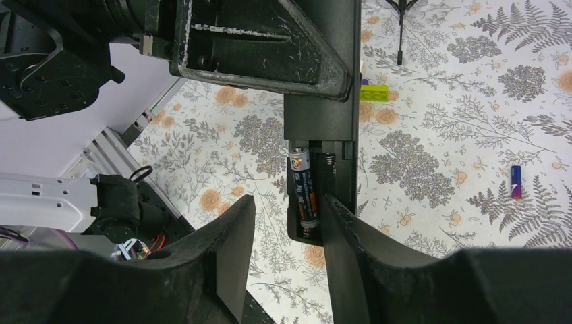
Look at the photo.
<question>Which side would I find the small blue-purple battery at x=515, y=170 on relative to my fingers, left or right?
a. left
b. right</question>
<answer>b</answer>
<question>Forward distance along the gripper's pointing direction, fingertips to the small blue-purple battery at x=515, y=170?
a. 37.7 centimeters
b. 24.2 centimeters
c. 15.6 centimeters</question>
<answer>c</answer>
